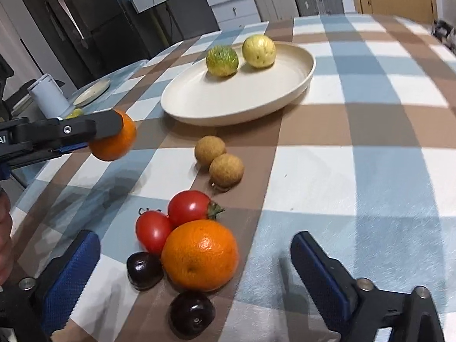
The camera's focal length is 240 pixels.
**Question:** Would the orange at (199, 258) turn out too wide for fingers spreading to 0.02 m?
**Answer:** Yes.

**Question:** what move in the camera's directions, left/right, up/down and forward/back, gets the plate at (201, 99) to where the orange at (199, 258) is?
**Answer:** 0.007 m left, 0.135 m down and 0.190 m back.

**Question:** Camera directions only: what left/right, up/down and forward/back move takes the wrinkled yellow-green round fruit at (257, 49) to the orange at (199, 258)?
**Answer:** 0.081 m left, 0.201 m down and 0.167 m back.

